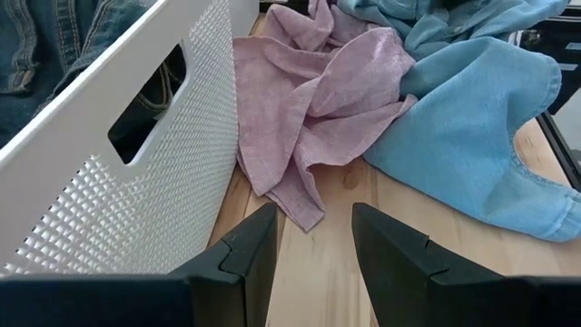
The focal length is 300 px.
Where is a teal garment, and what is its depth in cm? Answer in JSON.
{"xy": [485, 84], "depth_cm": 25.6}
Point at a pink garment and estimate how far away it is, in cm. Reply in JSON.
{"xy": [320, 55], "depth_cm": 35.5}
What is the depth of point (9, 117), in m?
0.168
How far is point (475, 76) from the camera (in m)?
0.258
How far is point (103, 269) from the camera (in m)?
0.136
